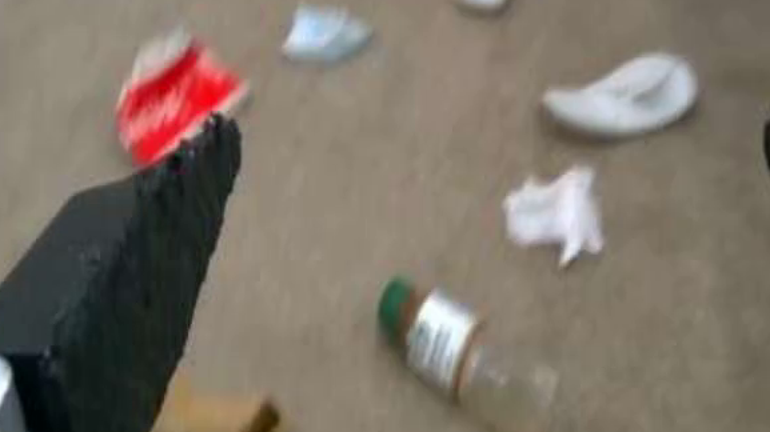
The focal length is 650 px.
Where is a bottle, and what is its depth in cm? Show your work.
Location: (466, 355)
Edges: (381, 298), (549, 422)
Size in pixels = sqrt((549 - 381)^2 + (422 - 298)^2) = 209 px
Actual size: about 16.6 cm
Depth = focal length * actual size / size in pixels = 650 * 16.6 / 209 = 51.6 cm
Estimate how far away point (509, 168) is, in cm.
79.4
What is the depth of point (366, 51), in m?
0.93
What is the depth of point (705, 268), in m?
0.72
